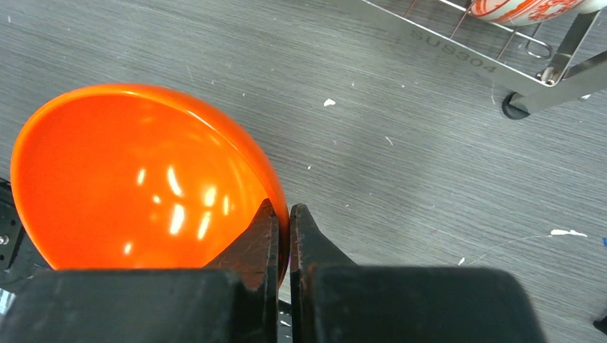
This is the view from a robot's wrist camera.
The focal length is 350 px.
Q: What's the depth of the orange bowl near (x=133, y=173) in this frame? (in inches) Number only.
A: 6.1
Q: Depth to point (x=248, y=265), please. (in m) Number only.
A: 0.081
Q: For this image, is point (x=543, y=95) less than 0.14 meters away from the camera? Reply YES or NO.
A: NO
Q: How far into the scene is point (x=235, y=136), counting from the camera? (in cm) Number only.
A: 11.2
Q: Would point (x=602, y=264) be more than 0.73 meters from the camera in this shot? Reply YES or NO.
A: NO
